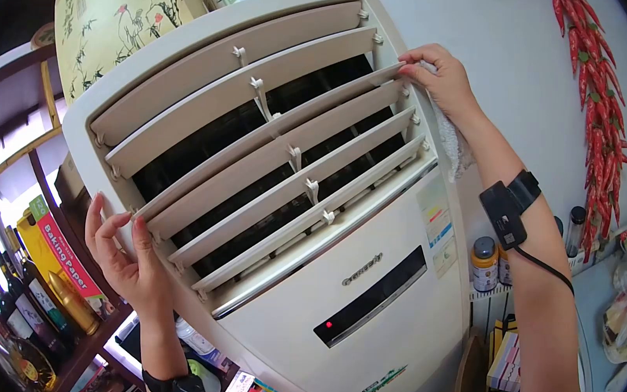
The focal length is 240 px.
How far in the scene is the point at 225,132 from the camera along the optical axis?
0.349 meters

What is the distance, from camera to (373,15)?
0.271 m

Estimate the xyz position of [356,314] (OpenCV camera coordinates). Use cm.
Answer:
(6.5, 17.8, 32.7)

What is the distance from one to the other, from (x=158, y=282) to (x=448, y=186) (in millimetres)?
437

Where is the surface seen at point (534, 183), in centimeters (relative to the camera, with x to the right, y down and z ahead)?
(25.5, -1.6, 18.9)

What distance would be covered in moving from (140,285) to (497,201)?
0.365 meters

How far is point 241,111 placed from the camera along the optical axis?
1.188 ft

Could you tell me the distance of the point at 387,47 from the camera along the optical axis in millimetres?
295

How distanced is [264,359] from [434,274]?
1.065ft

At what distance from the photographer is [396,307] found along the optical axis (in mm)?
359

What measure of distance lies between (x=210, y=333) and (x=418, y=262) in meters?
0.332

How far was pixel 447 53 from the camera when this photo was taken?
0.817ft

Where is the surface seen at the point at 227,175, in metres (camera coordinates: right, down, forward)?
(-0.094, -0.023, 0.253)

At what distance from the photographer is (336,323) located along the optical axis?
1.040 feet

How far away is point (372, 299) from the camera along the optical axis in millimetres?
332

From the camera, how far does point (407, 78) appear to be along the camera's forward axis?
0.302m
